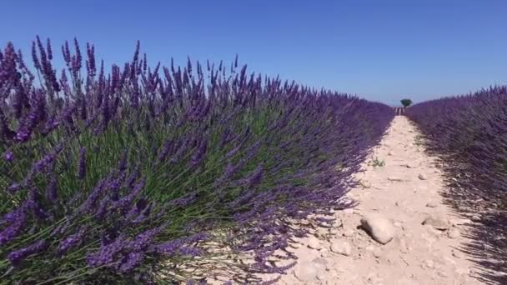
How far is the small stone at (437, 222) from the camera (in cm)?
261.7
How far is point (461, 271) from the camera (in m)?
1.973
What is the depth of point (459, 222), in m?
2.736
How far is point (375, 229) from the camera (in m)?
2.369
